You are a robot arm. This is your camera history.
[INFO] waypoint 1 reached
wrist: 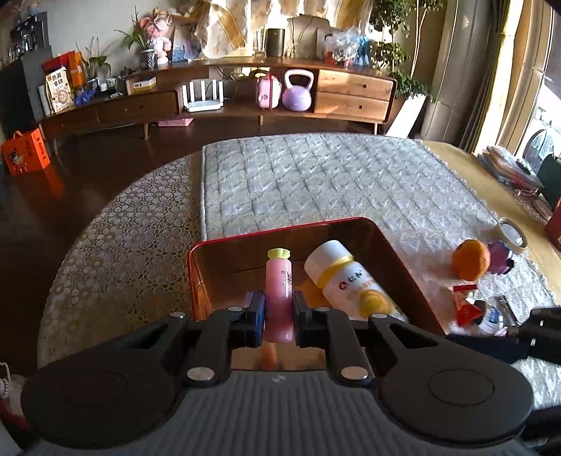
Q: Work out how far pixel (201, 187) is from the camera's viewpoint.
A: 14.6 inches
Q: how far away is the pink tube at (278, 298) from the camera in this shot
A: 5.1 inches
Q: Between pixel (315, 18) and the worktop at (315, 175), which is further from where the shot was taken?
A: pixel (315, 18)
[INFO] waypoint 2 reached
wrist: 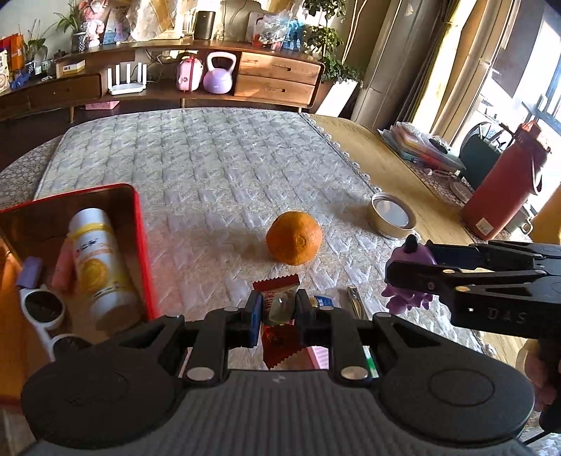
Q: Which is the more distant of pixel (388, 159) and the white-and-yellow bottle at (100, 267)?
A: pixel (388, 159)
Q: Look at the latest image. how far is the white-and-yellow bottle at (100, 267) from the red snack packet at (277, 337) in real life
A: 5.4 inches
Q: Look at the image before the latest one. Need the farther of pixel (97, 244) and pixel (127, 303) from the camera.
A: pixel (97, 244)
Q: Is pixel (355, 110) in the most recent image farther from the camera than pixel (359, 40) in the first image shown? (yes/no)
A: yes
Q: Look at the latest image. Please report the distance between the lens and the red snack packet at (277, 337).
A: 4.9 inches
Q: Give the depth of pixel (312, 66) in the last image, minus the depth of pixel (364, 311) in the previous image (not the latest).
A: 45.5 inches
